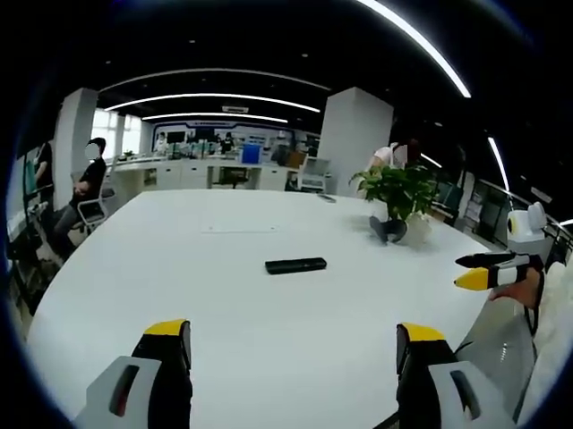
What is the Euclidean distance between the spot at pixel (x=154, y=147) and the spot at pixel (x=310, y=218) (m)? ~5.552 meters
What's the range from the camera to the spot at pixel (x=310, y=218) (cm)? ~79.2 centimeters
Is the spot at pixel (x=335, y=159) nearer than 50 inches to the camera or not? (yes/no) no
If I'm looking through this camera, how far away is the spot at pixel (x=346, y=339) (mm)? ~269 millimeters
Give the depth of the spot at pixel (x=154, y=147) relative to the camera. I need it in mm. ~3864 millimeters
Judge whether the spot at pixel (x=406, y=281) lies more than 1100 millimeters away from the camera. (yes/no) no
